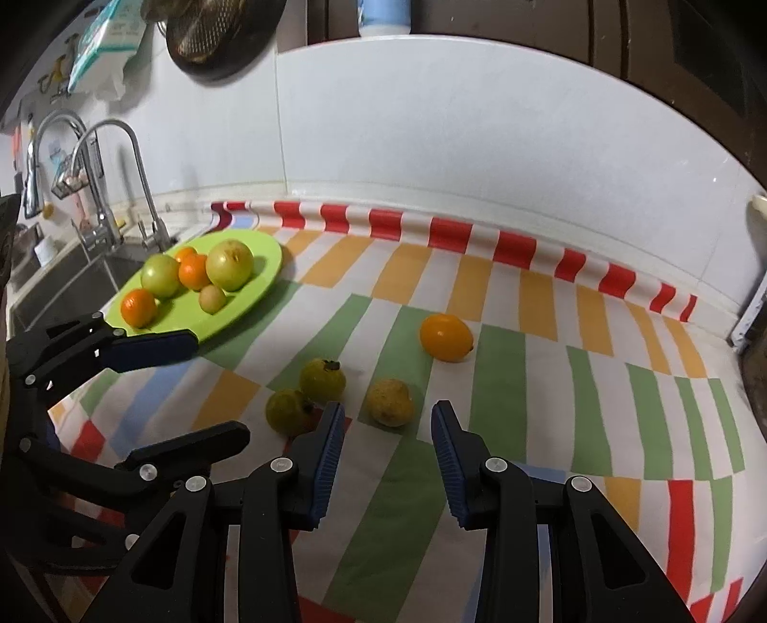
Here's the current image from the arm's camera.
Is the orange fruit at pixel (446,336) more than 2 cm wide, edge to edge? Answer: yes
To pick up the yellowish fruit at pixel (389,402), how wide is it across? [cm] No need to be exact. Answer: approx. 3 cm
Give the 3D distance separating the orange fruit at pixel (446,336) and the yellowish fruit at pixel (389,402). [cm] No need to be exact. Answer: approx. 6 cm
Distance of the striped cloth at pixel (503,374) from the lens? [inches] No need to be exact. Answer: approx. 8 in
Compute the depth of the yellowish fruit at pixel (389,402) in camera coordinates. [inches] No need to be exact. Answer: approx. 6 in
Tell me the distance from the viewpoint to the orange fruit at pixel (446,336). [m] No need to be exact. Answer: approx. 0.20 m
